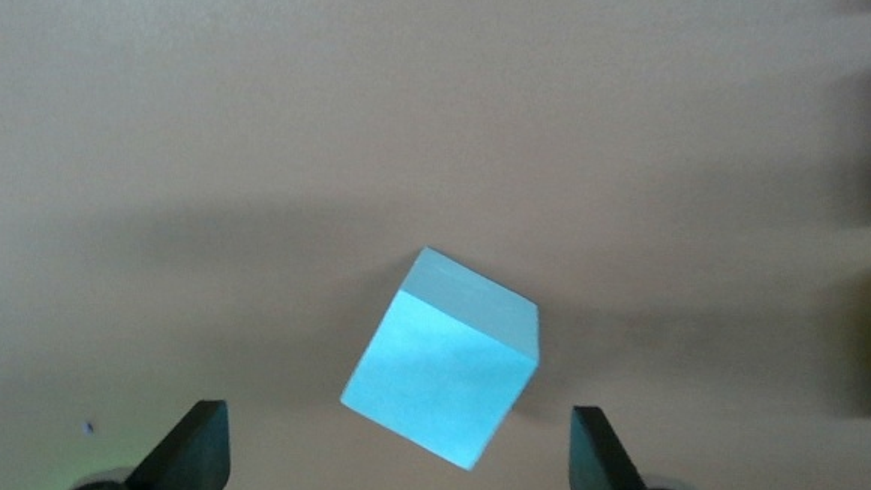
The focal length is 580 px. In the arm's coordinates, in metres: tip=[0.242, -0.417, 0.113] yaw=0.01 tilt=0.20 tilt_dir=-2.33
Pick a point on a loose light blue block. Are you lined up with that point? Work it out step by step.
Loose light blue block: pixel (442, 359)
Where the gripper would land: (434, 334)
Offset right in the picture ≈ 0.003 m
Offset up in the picture ≈ -0.011 m
Picture right, in the arm's axes = (cos(yaw), sin(yaw)) = (cos(0.01), sin(0.01)) = (1.000, 0.010)
Picture up, in the arm's axes = (-sin(yaw), cos(yaw)) = (-0.010, 1.000)
Move = offset right × picture right + offset up × picture up = 0.003 × (1.000, 0.010) + (-0.011) × (-0.010, 1.000) = (0.003, -0.011) m
Target = tip + move = (0.242, -0.417) + (0.003, -0.011) = (0.245, -0.428) m
Distance to move = √(0.003² + (-0.011)²) = 0.011 m
Lined up (within 0.02 m)? 0.011 < 0.02, so yes
